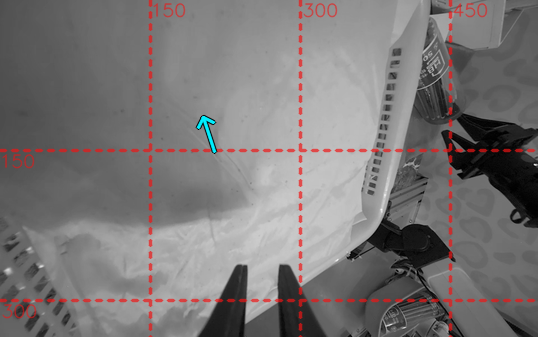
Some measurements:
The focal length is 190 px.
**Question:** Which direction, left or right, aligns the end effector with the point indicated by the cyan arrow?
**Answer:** Left

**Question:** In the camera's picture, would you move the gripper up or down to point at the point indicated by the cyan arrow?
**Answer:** Up

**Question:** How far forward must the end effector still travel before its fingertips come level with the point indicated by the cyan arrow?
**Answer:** Roughly 2.4cm

